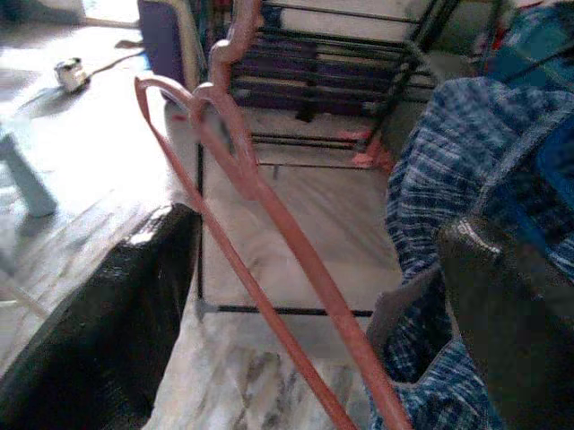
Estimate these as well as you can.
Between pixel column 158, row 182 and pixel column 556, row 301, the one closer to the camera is pixel column 556, row 301.
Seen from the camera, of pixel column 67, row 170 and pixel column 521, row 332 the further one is pixel column 67, row 170.
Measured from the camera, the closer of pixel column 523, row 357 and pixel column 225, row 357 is pixel column 523, row 357.
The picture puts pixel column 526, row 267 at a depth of 7.0cm.
